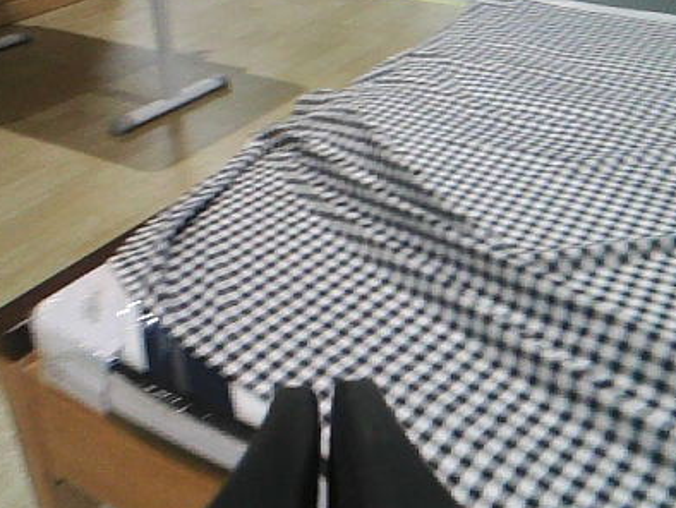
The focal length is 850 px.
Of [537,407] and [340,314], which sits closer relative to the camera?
[537,407]

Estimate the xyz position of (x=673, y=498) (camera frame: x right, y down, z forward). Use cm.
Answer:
(24.5, 17.9, 63.3)

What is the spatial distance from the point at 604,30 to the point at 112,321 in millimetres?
1206

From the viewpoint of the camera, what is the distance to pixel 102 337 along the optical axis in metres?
0.886

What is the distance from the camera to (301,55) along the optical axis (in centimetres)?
314.3

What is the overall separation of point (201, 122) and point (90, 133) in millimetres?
340

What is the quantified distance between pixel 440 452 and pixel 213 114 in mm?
2148

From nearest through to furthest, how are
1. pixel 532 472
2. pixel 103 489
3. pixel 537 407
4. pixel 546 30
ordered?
1. pixel 532 472
2. pixel 537 407
3. pixel 103 489
4. pixel 546 30

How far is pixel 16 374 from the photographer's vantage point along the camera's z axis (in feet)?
3.243

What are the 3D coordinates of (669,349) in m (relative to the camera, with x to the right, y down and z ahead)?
(0.279, 0.080, 0.722)

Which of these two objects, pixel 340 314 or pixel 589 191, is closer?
pixel 340 314

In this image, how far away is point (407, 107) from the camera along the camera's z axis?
1.359 meters

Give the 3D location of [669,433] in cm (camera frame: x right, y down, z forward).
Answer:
(25.7, 13.9, 66.9)

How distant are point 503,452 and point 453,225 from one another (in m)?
0.370

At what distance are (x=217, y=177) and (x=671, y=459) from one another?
27.38 inches

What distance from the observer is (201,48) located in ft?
10.681

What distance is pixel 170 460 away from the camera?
89.3 centimetres

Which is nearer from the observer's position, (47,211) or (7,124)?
(47,211)

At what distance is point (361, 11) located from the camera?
3.610 m

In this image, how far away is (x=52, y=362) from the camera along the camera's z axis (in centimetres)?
93.0

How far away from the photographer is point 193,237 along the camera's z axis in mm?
1031

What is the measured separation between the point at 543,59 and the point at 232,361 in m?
0.965

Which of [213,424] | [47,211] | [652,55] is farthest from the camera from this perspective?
[47,211]
